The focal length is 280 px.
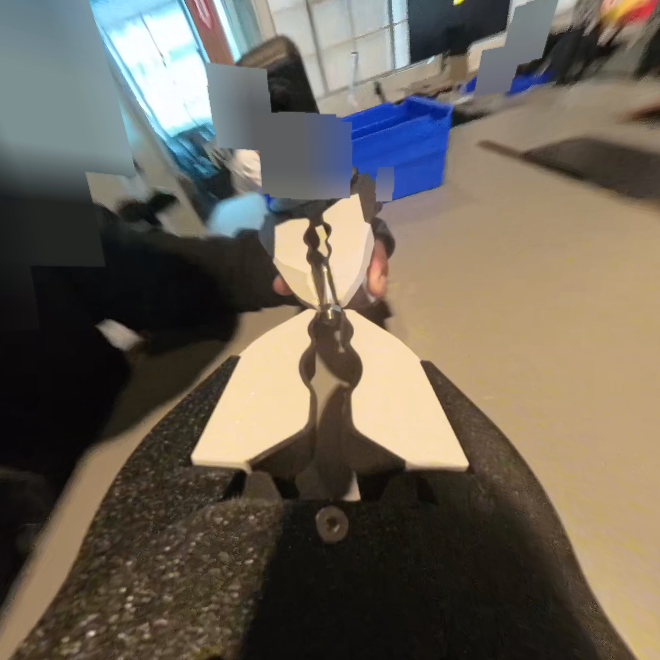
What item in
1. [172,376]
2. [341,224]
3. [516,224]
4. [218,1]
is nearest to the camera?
[341,224]

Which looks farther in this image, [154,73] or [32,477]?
[154,73]

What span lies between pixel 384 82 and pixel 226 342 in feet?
20.834

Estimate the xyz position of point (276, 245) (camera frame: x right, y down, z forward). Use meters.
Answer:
(-0.035, -0.056, 0.184)

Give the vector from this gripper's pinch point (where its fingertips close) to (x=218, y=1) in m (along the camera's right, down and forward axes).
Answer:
(-1.527, -4.469, 3.637)

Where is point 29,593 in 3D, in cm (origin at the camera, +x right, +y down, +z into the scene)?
(-20.1, 17.6, 18.5)

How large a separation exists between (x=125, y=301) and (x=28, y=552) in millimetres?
230

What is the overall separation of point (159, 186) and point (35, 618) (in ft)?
12.849

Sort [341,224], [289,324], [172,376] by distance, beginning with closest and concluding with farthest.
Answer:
[289,324]
[341,224]
[172,376]

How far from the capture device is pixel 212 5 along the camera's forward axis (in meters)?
1.914

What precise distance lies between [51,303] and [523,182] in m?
0.574

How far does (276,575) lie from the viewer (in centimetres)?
4.3

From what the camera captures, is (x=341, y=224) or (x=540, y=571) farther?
(x=341, y=224)

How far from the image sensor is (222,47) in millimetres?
1989

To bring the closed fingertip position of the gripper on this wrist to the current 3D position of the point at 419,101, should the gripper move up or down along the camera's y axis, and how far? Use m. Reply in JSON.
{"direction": "up", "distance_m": 0.372}

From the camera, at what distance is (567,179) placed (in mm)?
363

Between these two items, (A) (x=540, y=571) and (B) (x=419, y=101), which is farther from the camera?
(B) (x=419, y=101)

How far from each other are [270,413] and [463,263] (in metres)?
0.292

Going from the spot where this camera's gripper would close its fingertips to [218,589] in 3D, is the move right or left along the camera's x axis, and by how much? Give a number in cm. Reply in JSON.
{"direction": "left", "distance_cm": 1.6}

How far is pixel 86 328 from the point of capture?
0.943 feet

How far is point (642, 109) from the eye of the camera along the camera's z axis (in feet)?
5.294

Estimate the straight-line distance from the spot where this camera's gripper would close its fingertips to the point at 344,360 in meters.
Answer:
0.114

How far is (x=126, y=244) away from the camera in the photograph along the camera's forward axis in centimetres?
31.7

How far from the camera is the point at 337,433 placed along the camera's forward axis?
203mm

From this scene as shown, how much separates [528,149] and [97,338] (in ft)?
2.227

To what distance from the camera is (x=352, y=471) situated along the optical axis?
0.596 ft

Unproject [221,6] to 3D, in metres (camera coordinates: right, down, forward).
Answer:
(-1.502, -4.502, 3.847)
